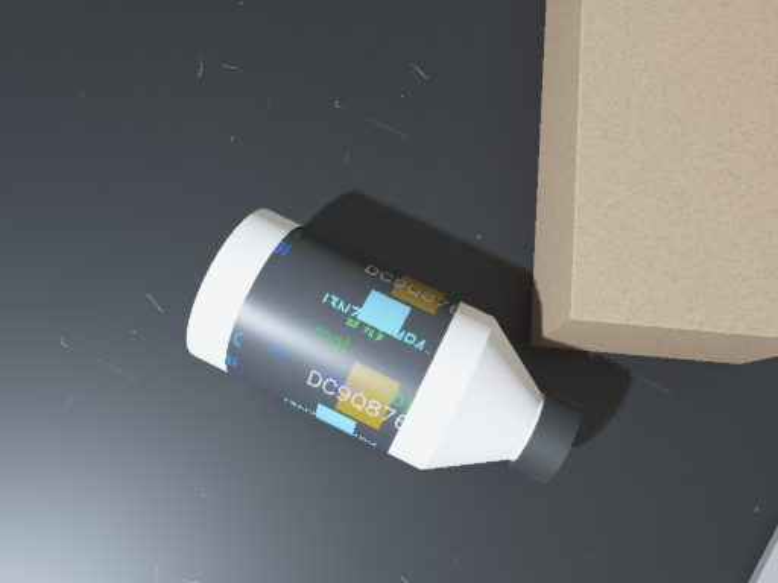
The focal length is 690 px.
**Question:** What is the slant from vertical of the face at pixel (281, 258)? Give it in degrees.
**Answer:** ~67°

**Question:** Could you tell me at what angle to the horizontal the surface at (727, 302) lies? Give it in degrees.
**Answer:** ~0°

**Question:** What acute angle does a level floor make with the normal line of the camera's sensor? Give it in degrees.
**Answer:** ~78°

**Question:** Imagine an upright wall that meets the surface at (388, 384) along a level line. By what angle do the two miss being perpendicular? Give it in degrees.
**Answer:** ~20°

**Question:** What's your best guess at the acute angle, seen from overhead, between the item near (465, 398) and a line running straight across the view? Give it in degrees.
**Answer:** ~26°

